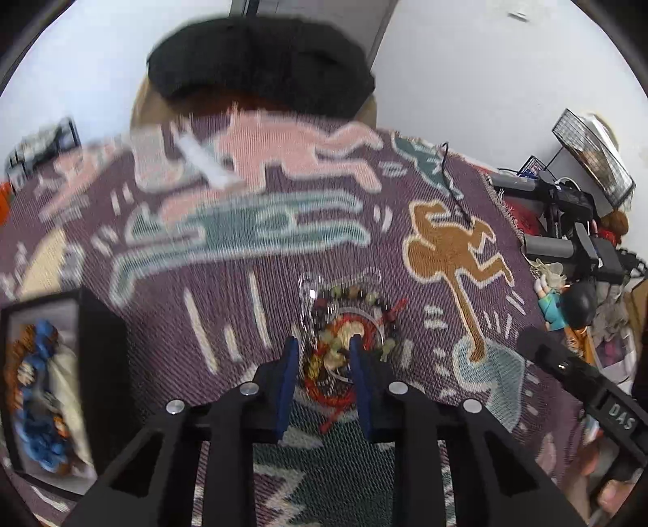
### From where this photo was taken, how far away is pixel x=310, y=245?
20.2 cm

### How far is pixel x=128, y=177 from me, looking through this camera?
19.2 cm

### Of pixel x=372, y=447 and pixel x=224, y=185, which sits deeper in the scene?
Pixel x=224, y=185

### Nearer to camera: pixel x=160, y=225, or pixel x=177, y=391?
Pixel x=177, y=391

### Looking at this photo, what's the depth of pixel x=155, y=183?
19.7 cm

